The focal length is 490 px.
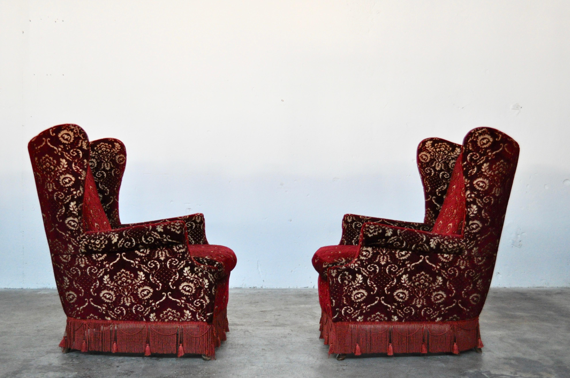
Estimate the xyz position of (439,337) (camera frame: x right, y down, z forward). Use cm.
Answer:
(68, 65, 217)

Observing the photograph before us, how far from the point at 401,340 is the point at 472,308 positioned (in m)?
0.35

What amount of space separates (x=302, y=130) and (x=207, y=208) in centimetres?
96

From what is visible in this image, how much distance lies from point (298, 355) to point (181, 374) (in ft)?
1.79

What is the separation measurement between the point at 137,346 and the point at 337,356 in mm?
869

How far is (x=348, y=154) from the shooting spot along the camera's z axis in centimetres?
389

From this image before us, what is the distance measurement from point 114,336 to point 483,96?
10.7 ft

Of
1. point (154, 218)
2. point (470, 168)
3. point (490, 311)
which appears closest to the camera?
point (470, 168)

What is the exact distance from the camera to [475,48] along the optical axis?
3924 millimetres

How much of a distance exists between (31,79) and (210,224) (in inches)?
69.0

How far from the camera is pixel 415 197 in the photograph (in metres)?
3.93

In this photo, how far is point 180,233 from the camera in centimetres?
208

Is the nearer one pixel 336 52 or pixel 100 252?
pixel 100 252

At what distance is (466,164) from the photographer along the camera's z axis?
6.95 feet

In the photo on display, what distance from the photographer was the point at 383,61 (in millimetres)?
3887

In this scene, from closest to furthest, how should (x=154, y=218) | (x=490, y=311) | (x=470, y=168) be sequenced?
(x=470, y=168)
(x=490, y=311)
(x=154, y=218)

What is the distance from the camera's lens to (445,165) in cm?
278

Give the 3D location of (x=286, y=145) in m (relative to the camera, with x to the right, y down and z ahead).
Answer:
(0.01, -0.34, 3.86)

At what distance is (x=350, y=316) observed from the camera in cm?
213

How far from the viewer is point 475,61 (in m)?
3.93

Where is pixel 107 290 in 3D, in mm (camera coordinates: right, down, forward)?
(-765, 435, 2119)

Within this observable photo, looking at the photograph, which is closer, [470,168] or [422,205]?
[470,168]

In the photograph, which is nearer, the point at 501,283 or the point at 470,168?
the point at 470,168
